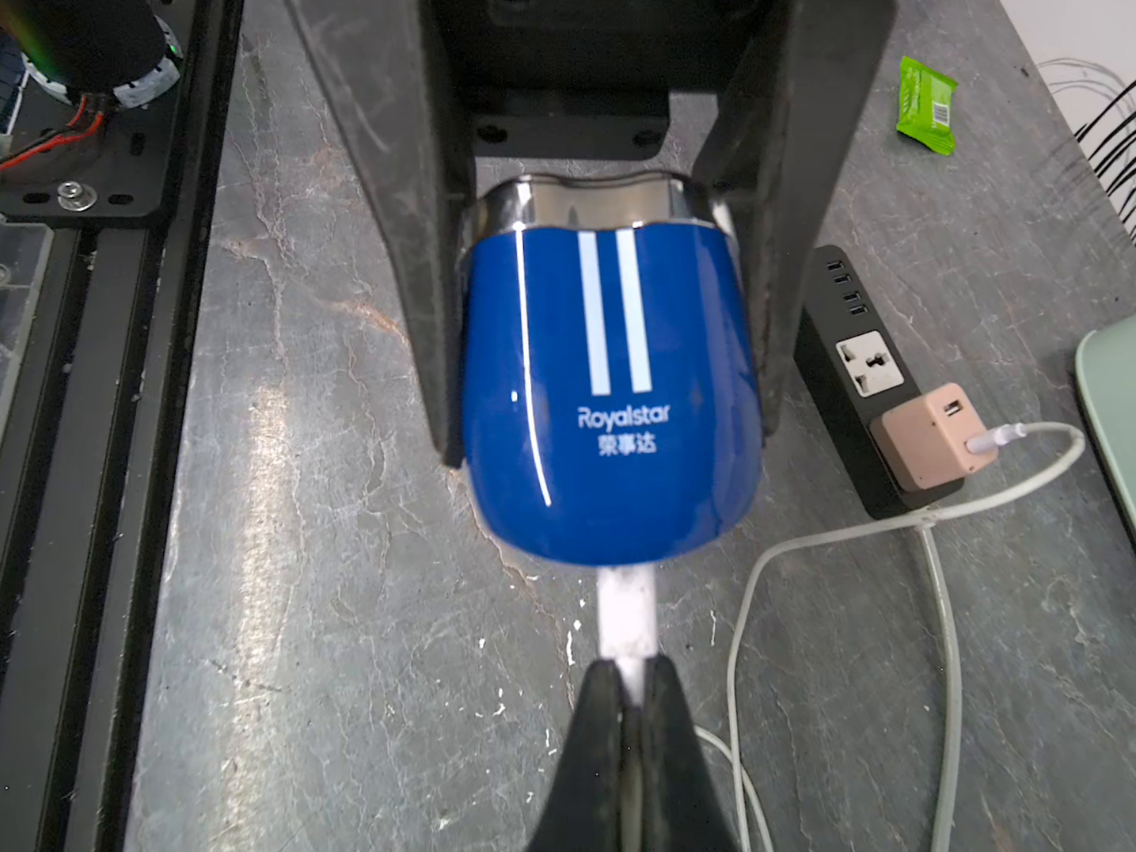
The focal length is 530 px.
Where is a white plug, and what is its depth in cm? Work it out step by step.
Pixel: (627, 608)
Opposite edges: (598, 636), (658, 633)
Span in pixels = √((658 - 598)² + (636 - 633)²) = 60 px
Physical span ≈ 1.0 cm
Depth = focal length × physical span / span in pixels = 530 × 1.0 / 60 = 8.8 cm
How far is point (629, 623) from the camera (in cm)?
9.0
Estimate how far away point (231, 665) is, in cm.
22.5
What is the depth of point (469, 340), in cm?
9.4
